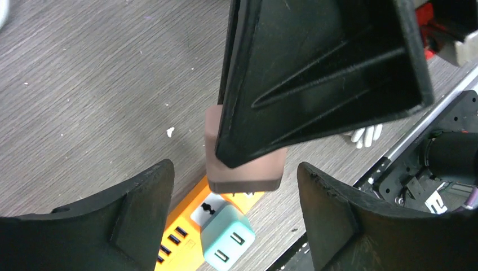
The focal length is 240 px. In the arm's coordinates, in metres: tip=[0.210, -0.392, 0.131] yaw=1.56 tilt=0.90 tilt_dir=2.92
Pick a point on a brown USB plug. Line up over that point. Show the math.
Brown USB plug: pixel (256, 177)
Where the gripper would land: (234, 166)
Gap right in the picture ≈ 0.005 m
Gap up in the picture ≈ -0.003 m
Picture right, in the arm's axes = (cos(yaw), sin(yaw)) = (cos(1.56), sin(1.56)) = (0.011, 1.000)
Picture up, in the arm's axes = (-sin(yaw), cos(yaw)) = (-1.000, 0.011)
Move = gap right * picture right + gap up * picture up = 0.005 * (0.011, 1.000) + (-0.003) * (-1.000, 0.011) = (0.003, 0.005) m
Target = tip + move = (0.210, -0.392) + (0.003, 0.005) = (0.213, -0.387) m
Distance to move = sqrt(0.003^2 + 0.005^2) = 0.006 m
Lined up already (within 0.02 m)? 0.006 < 0.02, so yes
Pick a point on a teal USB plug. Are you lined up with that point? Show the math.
Teal USB plug: pixel (228, 235)
Where the gripper would land: (234, 166)
Gap right in the picture ≈ 0.004 m
Gap up in the picture ≈ -0.058 m
Picture right, in the arm's axes = (cos(yaw), sin(yaw)) = (cos(1.56), sin(1.56)) = (0.011, 1.000)
Picture up, in the arm's axes = (-sin(yaw), cos(yaw)) = (-1.000, 0.011)
Move = gap right * picture right + gap up * picture up = 0.004 * (0.011, 1.000) + (-0.058) * (-1.000, 0.011) = (0.058, 0.003) m
Target = tip + move = (0.210, -0.392) + (0.058, 0.003) = (0.268, -0.389) m
Distance to move = sqrt(0.058^2 + 0.003^2) = 0.058 m
Lined up (within 0.02 m)? 0.058 >= 0.02, so no
